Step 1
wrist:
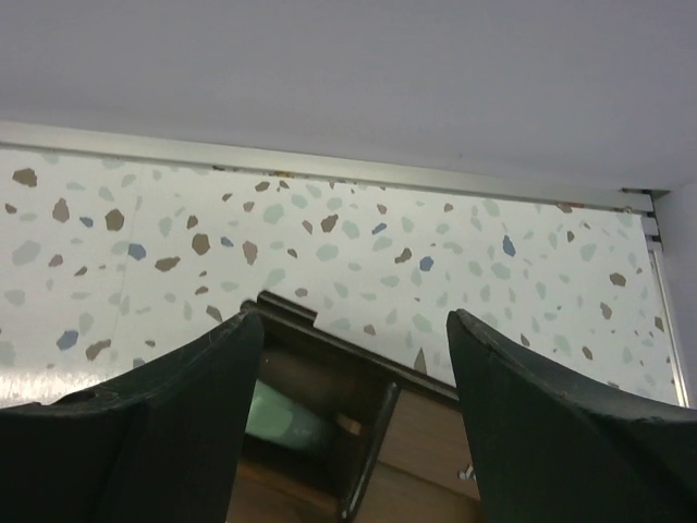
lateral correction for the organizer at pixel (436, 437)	Right
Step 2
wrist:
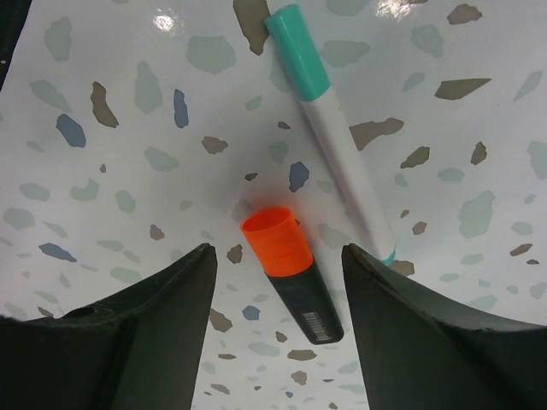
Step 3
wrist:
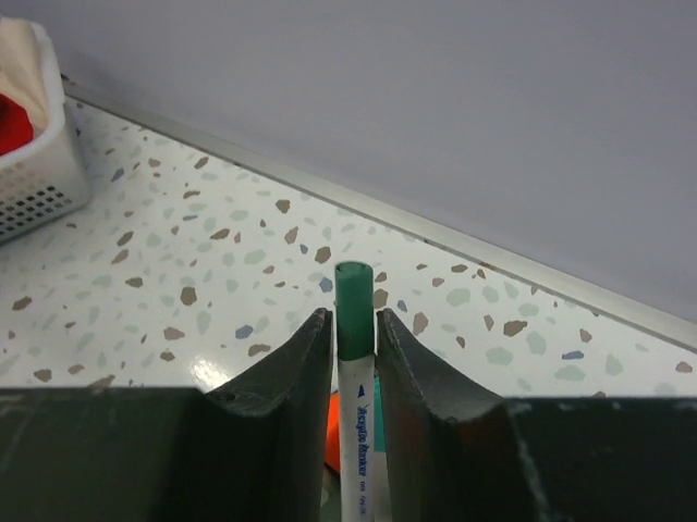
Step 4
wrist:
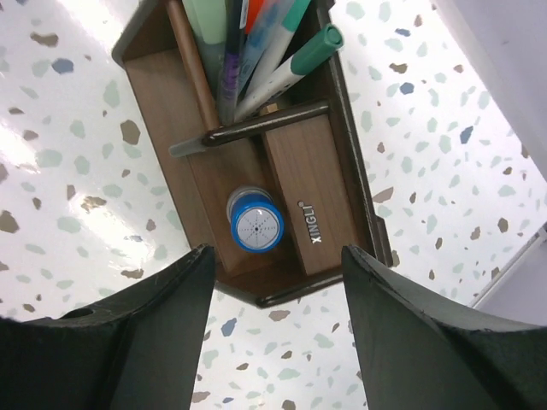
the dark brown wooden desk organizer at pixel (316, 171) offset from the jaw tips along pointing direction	0.064 m
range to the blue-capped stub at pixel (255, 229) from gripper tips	0.029 m
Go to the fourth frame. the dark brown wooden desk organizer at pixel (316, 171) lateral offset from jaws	Right: 0.023 m
